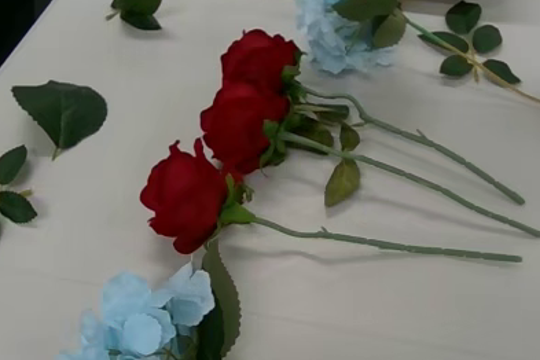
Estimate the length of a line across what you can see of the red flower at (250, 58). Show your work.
Actual span: about 6.4 cm
Edges: (225, 54), (291, 65)
Span in pixels = sqrt((291 - 225)^2 + (65 - 54)^2) = 67 px
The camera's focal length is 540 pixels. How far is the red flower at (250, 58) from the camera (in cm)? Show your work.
Distance from the camera = focal length * actual span / span in pixels = 540 * 6.4 / 67 = 51.6 cm
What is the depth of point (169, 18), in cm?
64.3
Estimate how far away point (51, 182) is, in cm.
49.8
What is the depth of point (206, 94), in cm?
56.8
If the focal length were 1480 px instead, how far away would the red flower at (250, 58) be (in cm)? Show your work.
Distance from the camera = focal length * actual span / span in pixels = 1480 * 6.4 / 67 = 141.4 cm
